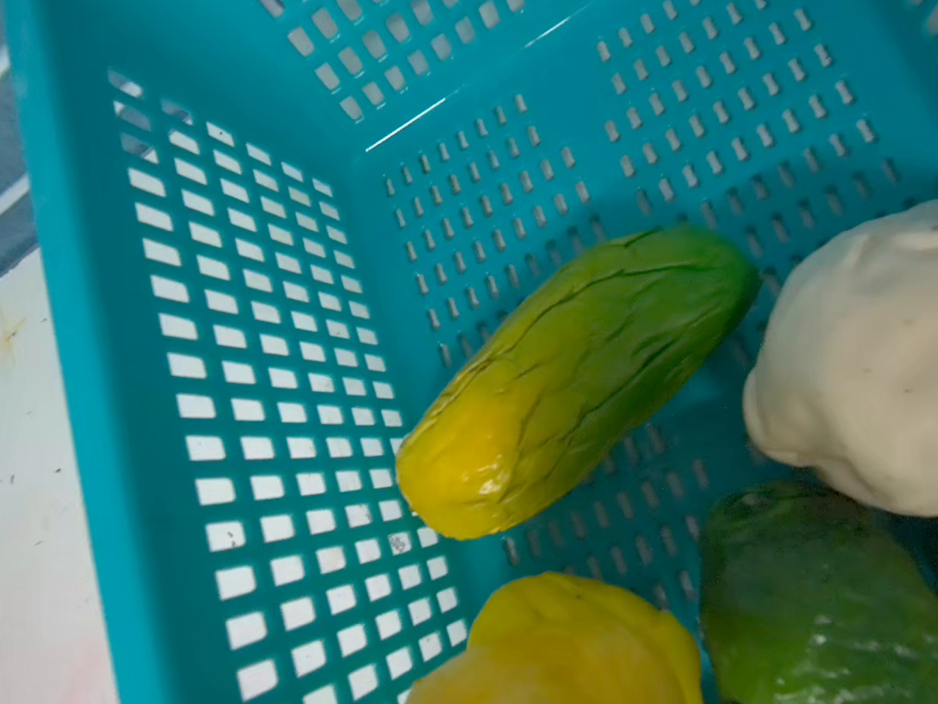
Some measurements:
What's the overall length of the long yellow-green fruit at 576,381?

11.4 centimeters

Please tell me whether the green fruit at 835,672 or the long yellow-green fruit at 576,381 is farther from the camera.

The long yellow-green fruit

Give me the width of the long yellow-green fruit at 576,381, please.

4.6 centimeters

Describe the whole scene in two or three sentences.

A teal plastic basket with perforated sides and bottom holds several items that look like fruits or vegetables. A long yellow-green one lies in the middle, with a cream-white one and a dark green one on the right and a yellow one at the bottom. Part of a white surface shows to the left of the basket.

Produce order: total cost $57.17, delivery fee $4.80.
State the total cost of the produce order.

The total cost of the produce order is $57.17.

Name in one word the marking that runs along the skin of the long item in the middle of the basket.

Wrinkles

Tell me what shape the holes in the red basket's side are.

The basket is teal, not red; its side holes are roughly rectangular.

